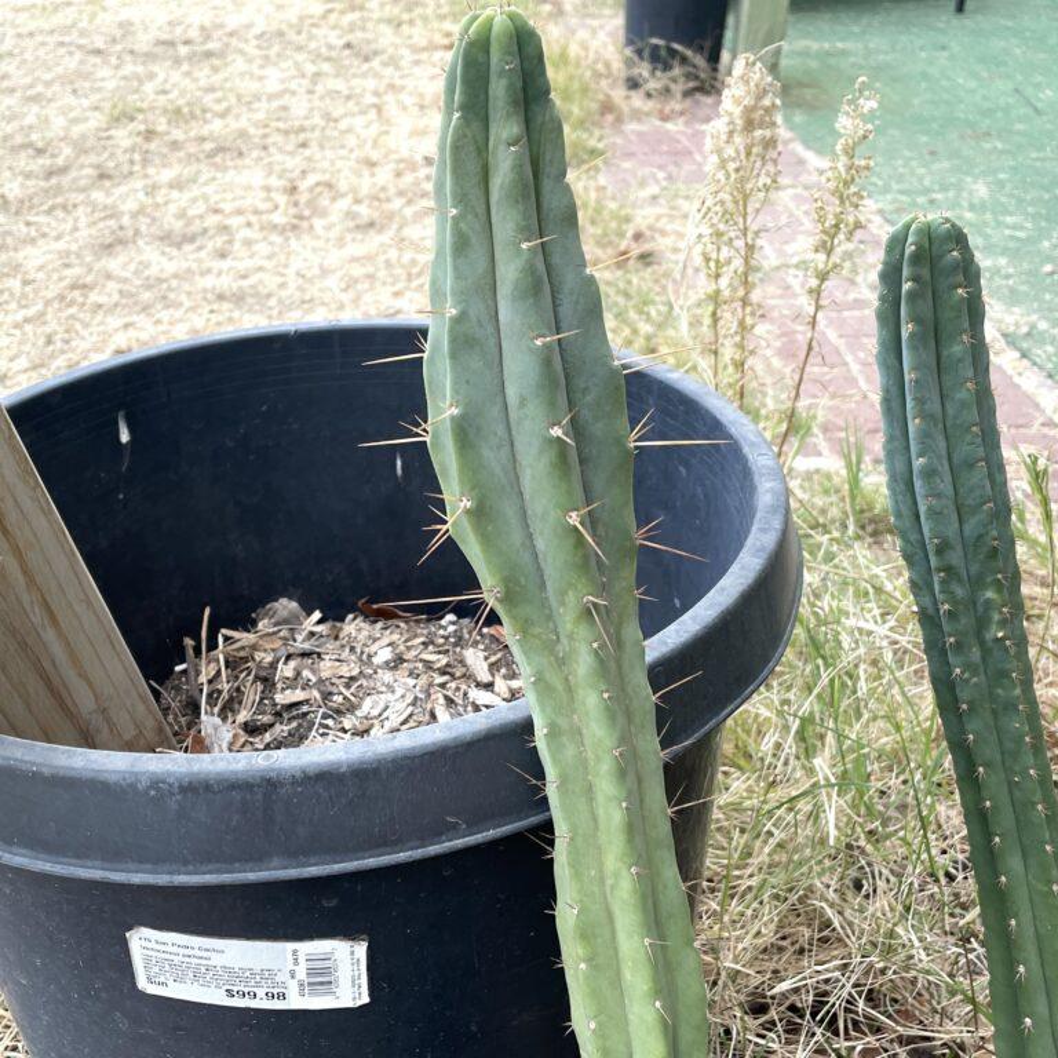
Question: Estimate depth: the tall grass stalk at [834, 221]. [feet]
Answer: 5.0

